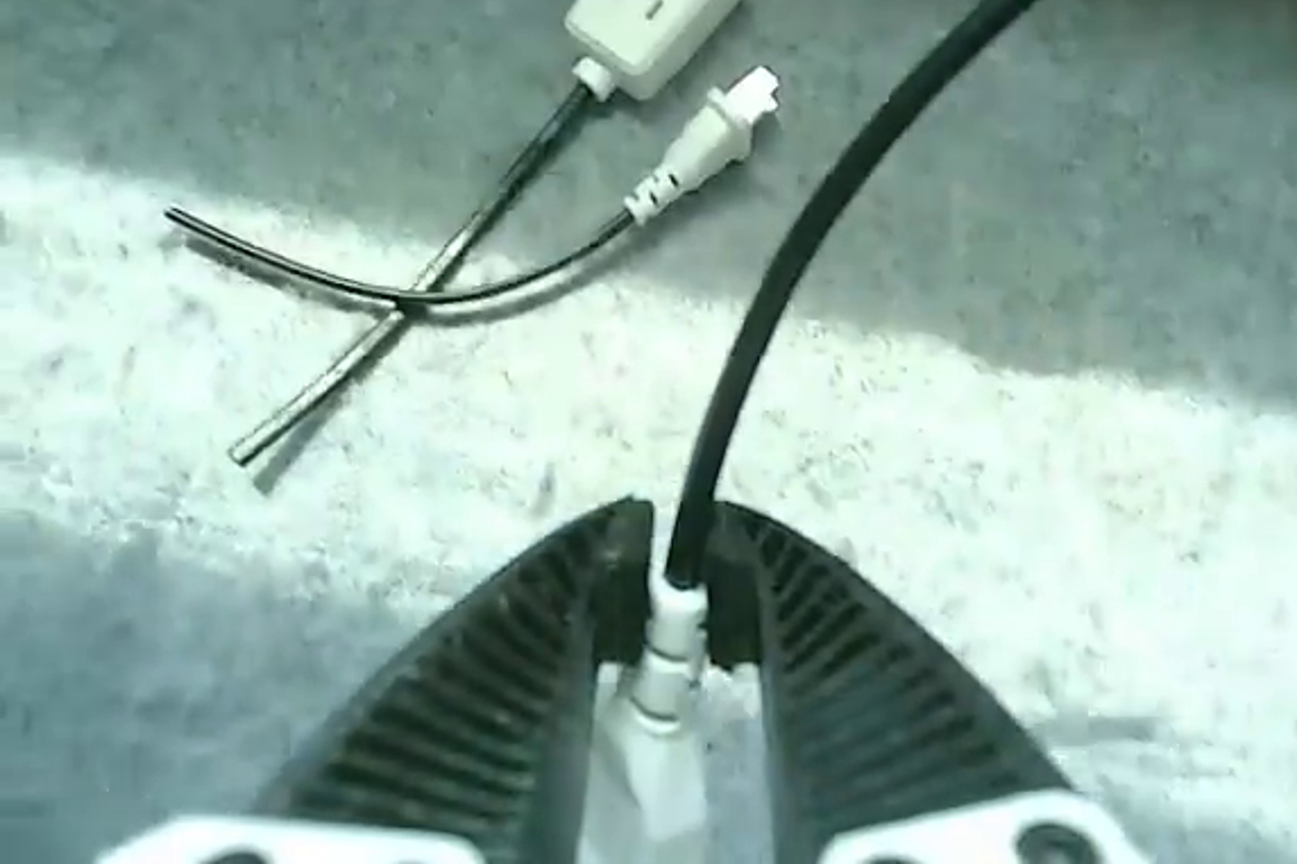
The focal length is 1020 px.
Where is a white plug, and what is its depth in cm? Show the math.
Location: (717, 132)
Endpoints: (657, 215), (770, 70)
Span in pixels = √((770 - 657)² + (215 - 70)²) = 184 px
Physical span ≈ 5.0 cm
Distance = focal length · physical span / span in pixels = 1020 · 5.0 / 184 = 27.7 cm
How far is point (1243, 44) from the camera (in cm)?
30.1
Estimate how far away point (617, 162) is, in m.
0.28
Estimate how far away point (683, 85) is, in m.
0.29
